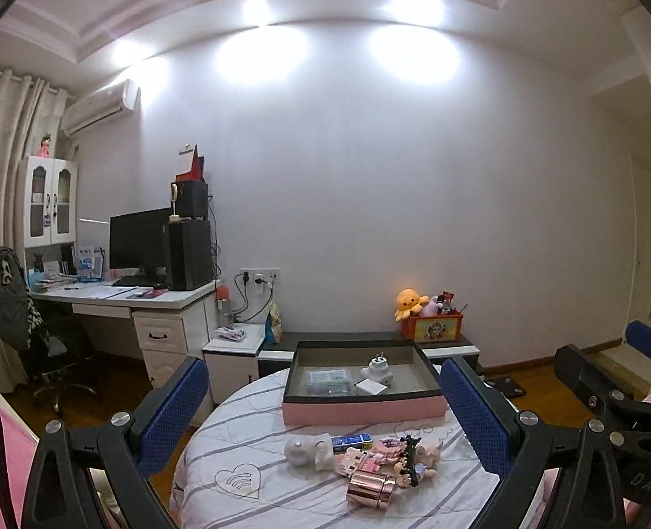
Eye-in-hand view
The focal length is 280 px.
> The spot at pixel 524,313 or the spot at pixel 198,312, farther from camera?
The spot at pixel 524,313.
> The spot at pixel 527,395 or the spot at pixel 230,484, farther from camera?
The spot at pixel 527,395.
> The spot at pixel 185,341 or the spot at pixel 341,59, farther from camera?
The spot at pixel 341,59.
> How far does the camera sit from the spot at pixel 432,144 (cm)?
About 149 cm.
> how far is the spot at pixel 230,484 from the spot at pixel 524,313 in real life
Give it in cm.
About 201 cm.
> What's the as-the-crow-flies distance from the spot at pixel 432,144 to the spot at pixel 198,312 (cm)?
About 160 cm.
